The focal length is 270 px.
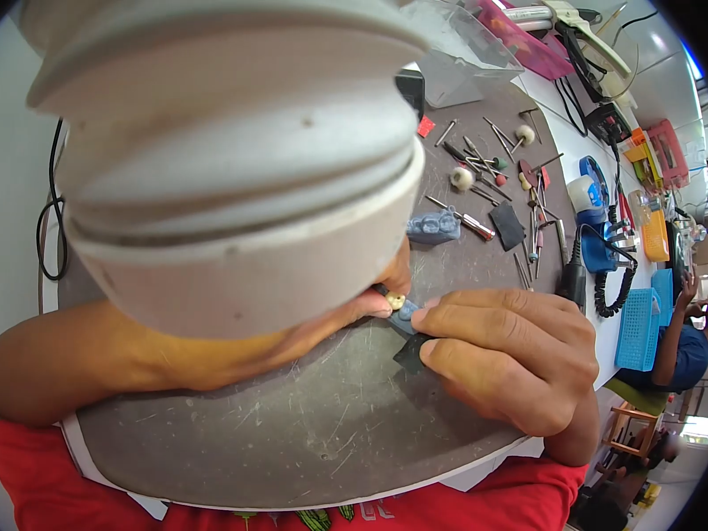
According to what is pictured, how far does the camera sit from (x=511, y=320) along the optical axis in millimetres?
96

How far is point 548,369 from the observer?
86 mm

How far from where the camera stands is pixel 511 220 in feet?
0.651

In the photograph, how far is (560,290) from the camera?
0.202 metres

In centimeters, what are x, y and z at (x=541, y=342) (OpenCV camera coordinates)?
(7.8, 3.0, 9.0)

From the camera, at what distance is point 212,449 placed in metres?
0.126

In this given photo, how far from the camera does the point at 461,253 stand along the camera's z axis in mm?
184

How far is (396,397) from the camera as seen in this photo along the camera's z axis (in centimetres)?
16.1

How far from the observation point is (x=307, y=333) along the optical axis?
0.378 ft

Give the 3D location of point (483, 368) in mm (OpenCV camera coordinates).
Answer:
(49, 37, 87)

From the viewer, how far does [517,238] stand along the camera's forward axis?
19.8 cm

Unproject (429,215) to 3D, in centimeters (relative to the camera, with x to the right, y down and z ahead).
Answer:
(4.5, -3.0, 15.7)
